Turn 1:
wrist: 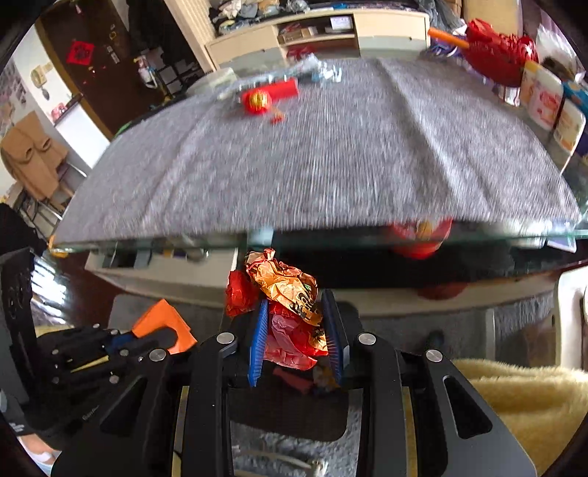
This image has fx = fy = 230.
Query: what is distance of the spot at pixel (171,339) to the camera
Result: ~14.3 cm
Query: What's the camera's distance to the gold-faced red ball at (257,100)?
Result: ~25.2 cm
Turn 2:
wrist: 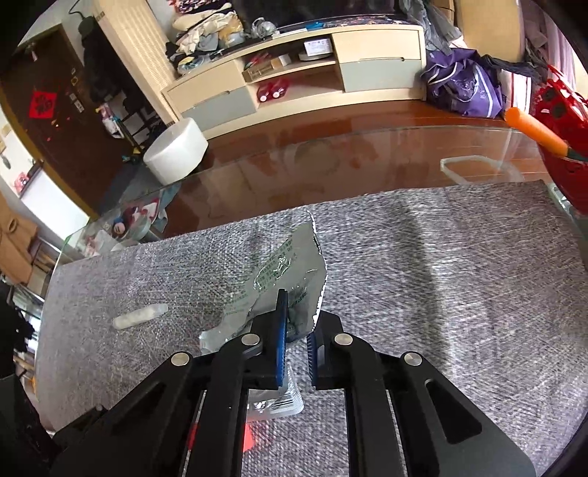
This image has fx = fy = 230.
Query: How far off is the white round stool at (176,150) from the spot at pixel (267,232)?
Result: ~98.8 cm
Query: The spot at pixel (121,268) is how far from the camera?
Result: ~24.4 cm
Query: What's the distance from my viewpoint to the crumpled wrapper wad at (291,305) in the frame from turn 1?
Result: ~10.7 cm
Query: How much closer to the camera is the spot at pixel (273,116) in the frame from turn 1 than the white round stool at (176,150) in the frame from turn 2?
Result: 65.2 cm
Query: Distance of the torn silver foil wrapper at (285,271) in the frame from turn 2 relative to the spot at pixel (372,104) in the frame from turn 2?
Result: ~126.9 cm
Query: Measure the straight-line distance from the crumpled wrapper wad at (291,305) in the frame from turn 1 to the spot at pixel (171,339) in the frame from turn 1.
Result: ~10.8 cm
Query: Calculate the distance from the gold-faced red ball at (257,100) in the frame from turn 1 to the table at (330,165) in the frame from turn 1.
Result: ~15.7 cm
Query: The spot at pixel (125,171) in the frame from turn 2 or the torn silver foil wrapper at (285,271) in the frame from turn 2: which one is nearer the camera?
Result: the torn silver foil wrapper at (285,271) in the frame from turn 2
